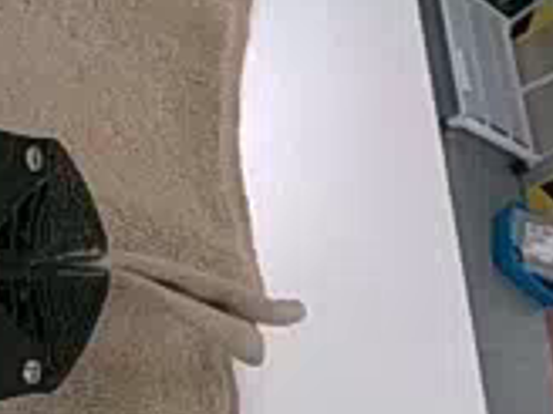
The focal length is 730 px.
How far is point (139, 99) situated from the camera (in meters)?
0.334

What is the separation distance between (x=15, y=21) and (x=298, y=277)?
170 mm

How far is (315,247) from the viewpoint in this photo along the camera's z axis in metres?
0.386

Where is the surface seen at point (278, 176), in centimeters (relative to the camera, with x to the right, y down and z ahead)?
(0.2, -1.5, 38.8)

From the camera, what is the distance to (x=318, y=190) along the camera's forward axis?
404 millimetres

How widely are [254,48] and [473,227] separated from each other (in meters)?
1.711

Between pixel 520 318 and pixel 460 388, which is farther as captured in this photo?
pixel 520 318

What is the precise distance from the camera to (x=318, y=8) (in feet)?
1.534

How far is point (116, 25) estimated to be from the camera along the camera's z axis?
343mm

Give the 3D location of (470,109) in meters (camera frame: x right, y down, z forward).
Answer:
(0.566, -0.282, 2.103)

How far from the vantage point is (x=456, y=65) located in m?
2.146

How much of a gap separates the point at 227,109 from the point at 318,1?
0.485ft

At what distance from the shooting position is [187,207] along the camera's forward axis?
32.2cm

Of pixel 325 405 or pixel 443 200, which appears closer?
pixel 325 405

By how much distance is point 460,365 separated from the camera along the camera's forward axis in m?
0.420

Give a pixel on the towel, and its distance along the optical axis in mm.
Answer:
[150,25], 353 mm

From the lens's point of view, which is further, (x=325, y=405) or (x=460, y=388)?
(x=460, y=388)

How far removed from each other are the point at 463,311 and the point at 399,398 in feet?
0.289
